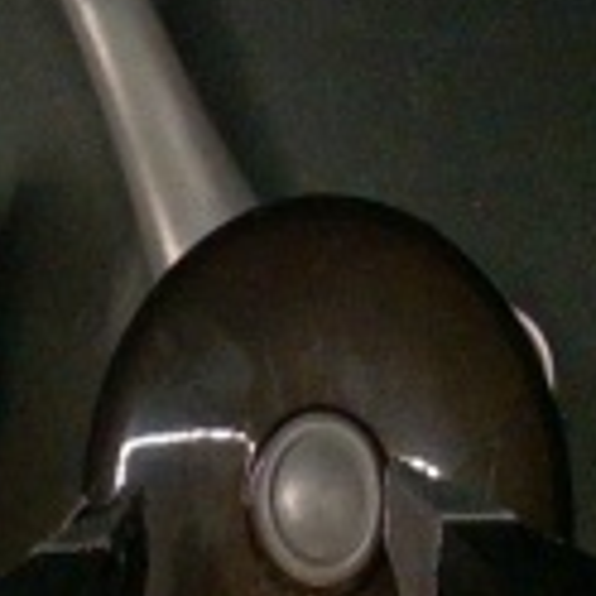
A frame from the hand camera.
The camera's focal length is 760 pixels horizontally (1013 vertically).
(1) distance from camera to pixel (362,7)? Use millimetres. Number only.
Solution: 251
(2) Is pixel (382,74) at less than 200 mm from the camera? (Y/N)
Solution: N
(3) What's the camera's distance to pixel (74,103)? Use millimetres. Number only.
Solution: 247
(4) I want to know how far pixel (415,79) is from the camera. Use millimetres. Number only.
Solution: 247
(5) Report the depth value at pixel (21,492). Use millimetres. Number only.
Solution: 226
